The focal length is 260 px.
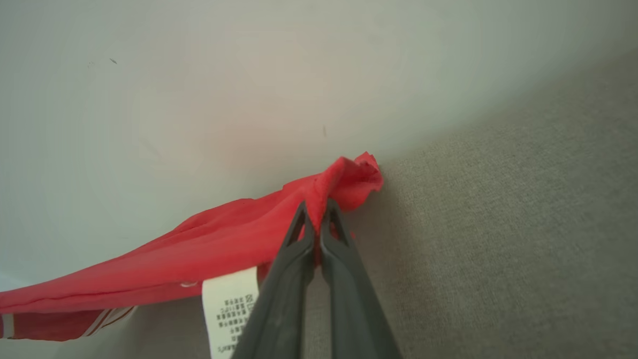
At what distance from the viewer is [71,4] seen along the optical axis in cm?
27.9

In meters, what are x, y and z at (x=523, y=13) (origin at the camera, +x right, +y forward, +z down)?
(0.225, 0.271, -0.183)

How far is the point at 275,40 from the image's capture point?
11.87 inches

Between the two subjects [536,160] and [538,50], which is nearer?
[536,160]

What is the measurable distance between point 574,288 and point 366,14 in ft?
0.968

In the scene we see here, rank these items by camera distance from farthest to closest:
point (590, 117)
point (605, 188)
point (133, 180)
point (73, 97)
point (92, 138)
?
point (133, 180), point (92, 138), point (73, 97), point (590, 117), point (605, 188)

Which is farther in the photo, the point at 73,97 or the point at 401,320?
the point at 73,97

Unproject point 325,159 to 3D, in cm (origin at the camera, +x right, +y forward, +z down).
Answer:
(1.0, 39.5, -3.1)

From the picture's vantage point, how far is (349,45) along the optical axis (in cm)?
30.4

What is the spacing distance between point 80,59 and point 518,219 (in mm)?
487

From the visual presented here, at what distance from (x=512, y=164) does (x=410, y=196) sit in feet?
0.270

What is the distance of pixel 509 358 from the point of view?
0.124m

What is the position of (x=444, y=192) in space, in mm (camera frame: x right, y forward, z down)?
(103, 212, 11)

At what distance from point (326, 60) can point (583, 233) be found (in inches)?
11.23

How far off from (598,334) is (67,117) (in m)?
0.578

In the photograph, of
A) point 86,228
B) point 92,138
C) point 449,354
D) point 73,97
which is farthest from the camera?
point 86,228

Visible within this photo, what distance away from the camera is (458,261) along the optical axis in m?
0.171

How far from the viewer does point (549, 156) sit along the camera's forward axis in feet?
0.629

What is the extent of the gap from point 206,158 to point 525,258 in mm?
400

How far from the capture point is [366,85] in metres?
0.333

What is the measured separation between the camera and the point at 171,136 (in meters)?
0.385

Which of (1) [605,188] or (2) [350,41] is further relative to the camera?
(2) [350,41]

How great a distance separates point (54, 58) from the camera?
0.317 meters
